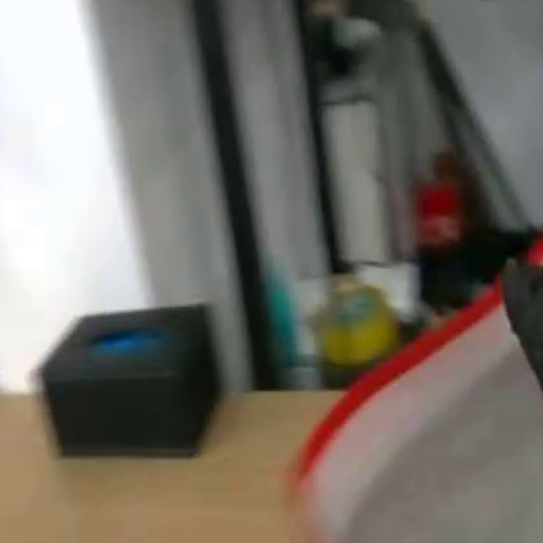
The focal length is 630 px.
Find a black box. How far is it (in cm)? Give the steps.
Location: (130, 378)
Opposite edges: (45, 391), (217, 378)
Apparent size = sqrt((217 - 45)^2 + (391 - 378)^2) = 172 px
True size: about 21.2 cm
Distance from the camera = focal length * true size / apparent size = 630 * 21.2 / 172 = 77.7 cm
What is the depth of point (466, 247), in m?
2.52
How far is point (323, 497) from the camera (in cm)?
19.6
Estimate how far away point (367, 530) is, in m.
0.20
